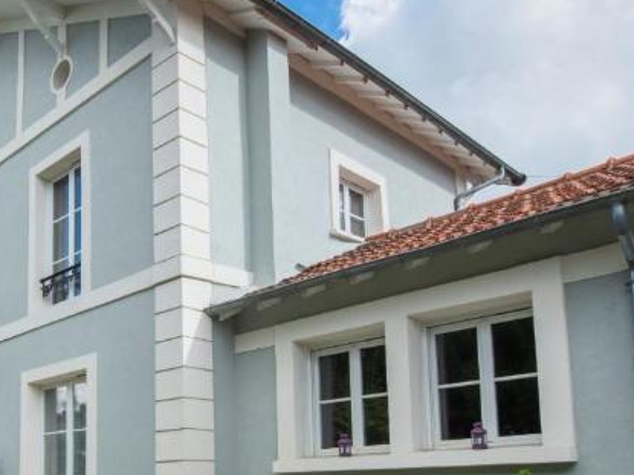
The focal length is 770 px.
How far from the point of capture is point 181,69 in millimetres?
7871

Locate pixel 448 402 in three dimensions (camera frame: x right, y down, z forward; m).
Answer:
(1.02, 1.34, 6.50)

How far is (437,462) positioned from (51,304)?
5107 mm

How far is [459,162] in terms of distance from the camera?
1272 cm

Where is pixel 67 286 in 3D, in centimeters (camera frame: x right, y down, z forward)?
(-294, 55, 884)

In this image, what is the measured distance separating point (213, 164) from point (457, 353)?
3.10 meters

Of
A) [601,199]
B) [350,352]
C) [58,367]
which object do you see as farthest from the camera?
[58,367]

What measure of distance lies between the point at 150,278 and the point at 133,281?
0.95ft

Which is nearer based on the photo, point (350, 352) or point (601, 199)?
point (601, 199)

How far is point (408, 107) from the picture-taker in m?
10.8

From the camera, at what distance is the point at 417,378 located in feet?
21.4

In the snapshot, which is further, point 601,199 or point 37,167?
point 37,167

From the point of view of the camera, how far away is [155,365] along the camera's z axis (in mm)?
7354

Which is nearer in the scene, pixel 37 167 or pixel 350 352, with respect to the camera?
pixel 350 352

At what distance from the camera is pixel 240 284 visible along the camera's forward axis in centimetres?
791

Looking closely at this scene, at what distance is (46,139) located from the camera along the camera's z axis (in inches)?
378

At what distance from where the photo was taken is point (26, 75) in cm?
1032

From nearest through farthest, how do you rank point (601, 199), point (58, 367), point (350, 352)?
point (601, 199), point (350, 352), point (58, 367)

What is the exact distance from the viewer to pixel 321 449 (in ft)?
23.3

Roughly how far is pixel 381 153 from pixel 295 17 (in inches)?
105

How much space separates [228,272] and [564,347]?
3282 mm

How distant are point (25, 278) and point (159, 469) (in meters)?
3.66

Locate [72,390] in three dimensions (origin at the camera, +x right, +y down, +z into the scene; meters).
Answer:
(-2.81, 1.75, 8.50)
